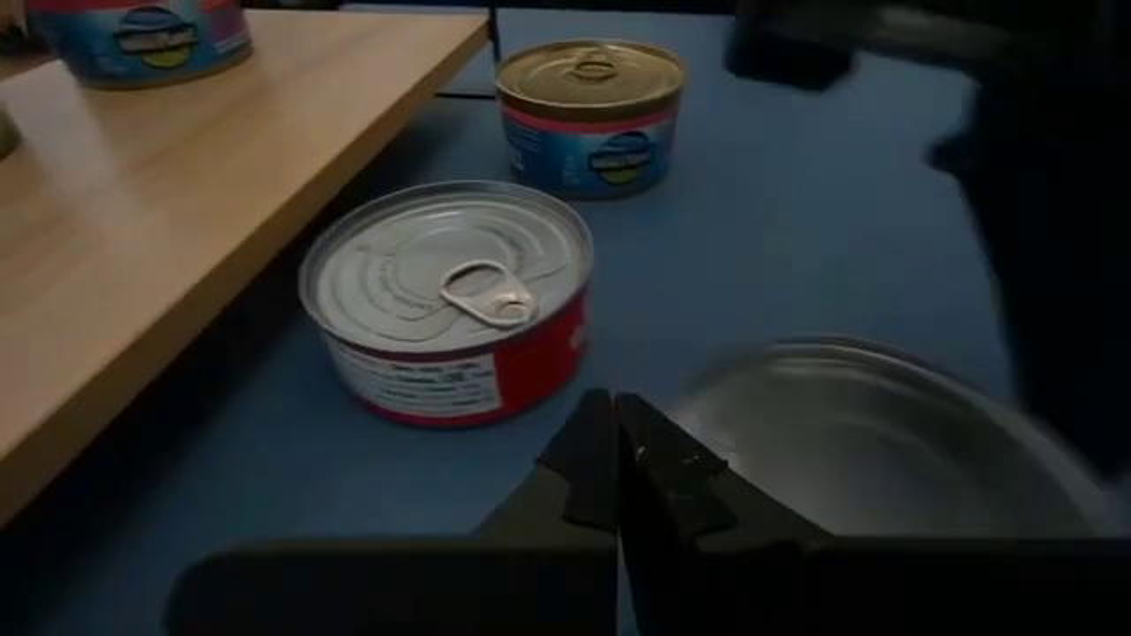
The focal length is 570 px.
To grasp the red-sided tin at (446,274), what opening width is needed (cm)? No need to be exact. 8 centimetres
Is it the silver pull-tab lid at (500,306) or the gold-lidded tin at (591,90) that's closer to the camera? the silver pull-tab lid
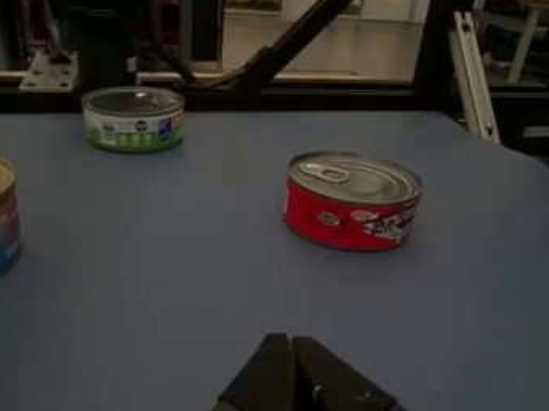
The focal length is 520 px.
To grasp the tin at (352,191), what opening width is needed (cm)? No need to be exact. 8 centimetres
